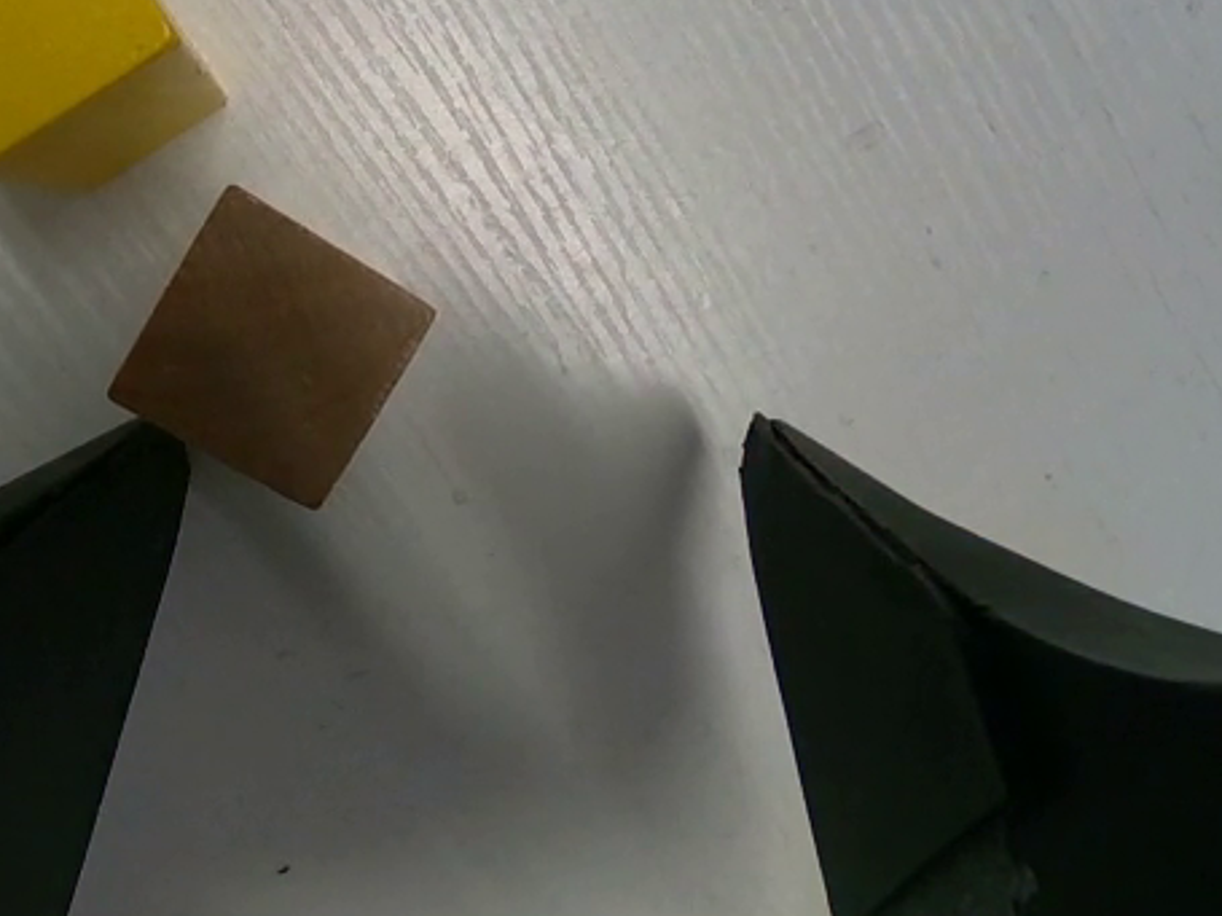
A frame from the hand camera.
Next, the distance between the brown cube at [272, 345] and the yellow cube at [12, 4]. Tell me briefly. Roughly 4.0cm in a straight line.
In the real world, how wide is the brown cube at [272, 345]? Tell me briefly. Around 2.4cm across.
